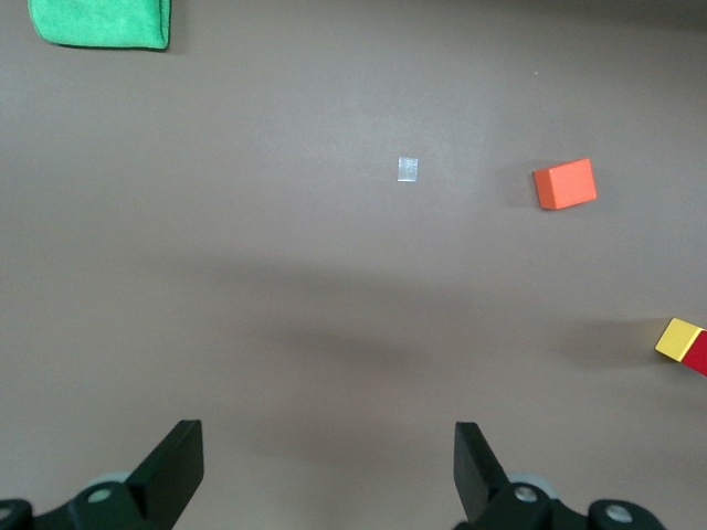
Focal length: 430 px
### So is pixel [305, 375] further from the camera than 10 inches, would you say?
Yes

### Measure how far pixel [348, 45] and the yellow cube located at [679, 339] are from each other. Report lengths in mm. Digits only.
559

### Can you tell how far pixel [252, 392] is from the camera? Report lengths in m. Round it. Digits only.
0.60

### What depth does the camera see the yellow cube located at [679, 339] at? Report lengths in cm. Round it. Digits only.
55

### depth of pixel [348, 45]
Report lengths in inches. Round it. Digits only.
20

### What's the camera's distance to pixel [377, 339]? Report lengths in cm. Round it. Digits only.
58

